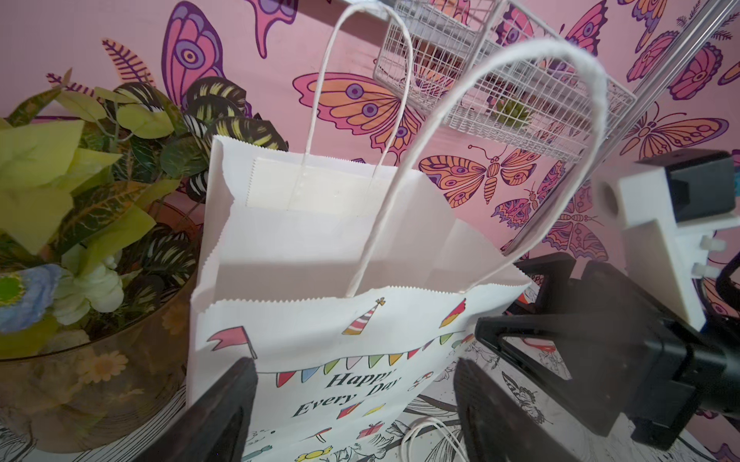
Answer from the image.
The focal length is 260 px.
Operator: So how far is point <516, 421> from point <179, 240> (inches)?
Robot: 11.3 inches
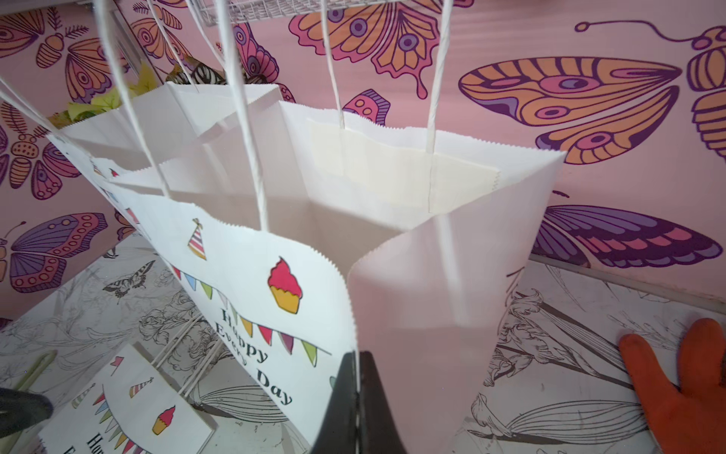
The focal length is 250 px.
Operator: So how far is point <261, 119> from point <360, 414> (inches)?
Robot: 9.2 inches
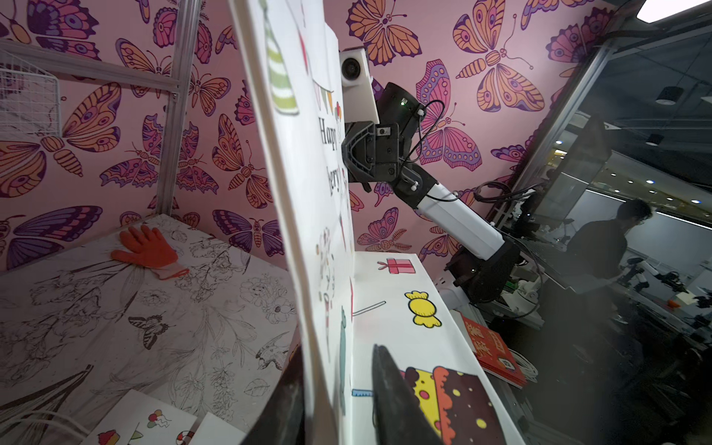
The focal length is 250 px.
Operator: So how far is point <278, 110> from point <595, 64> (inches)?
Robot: 32.2 inches
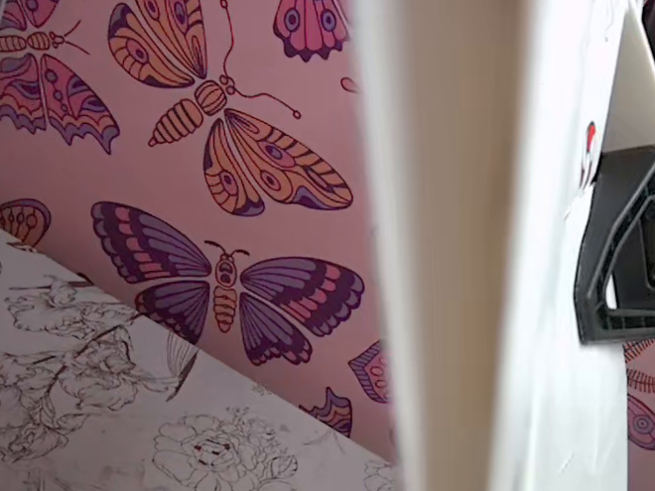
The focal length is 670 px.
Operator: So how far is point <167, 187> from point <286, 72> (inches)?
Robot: 7.3 inches
